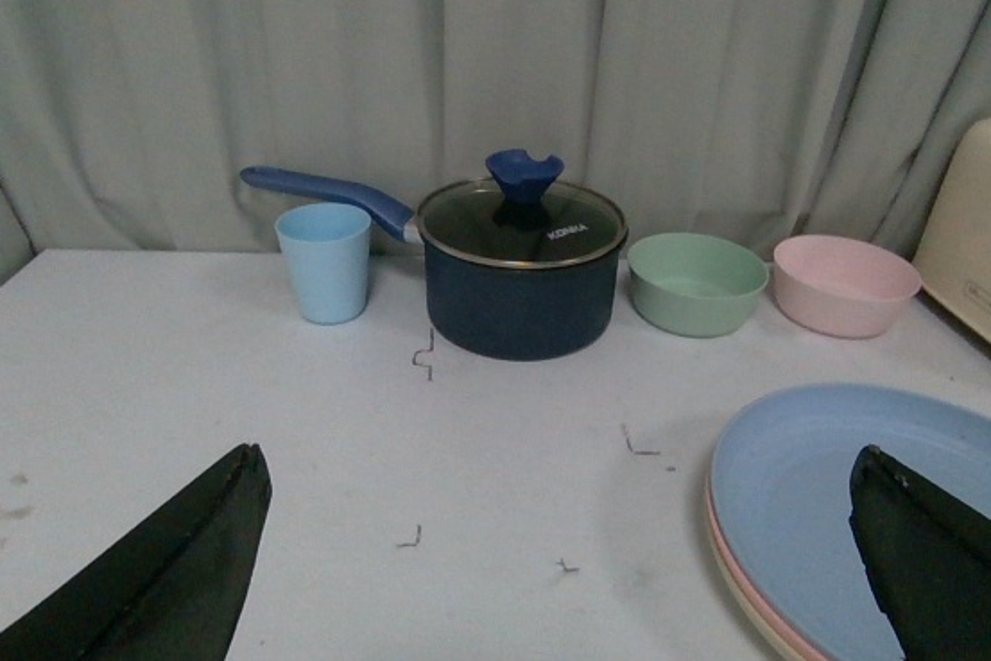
Query: Find the left/right offset of the light blue plate located at <789, 450> relative to the tips of the gripper.
Result: Right by 190 millimetres.
Query: camera image wise should i go up or down to be aiming at the light blue plate located at <789, 450>
Result: Down.
Query: depth from camera for the light blue plate located at <789, 450>
Result: Approx. 457 millimetres.
